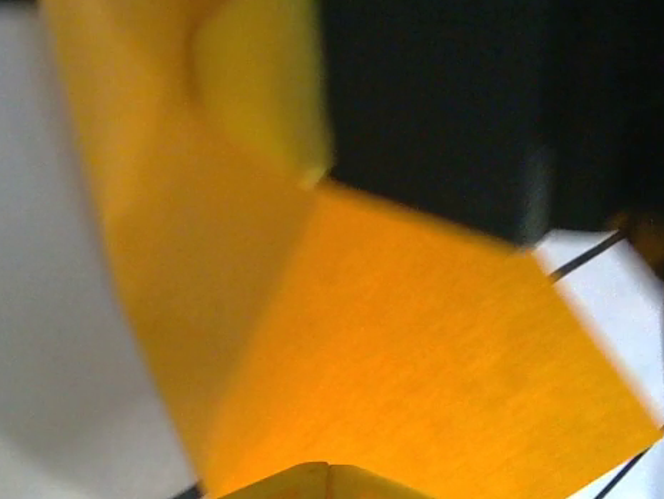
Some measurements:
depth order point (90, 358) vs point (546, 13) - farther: Point (90, 358)
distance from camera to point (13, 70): 95 mm
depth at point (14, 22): 95 mm
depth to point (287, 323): 129 mm
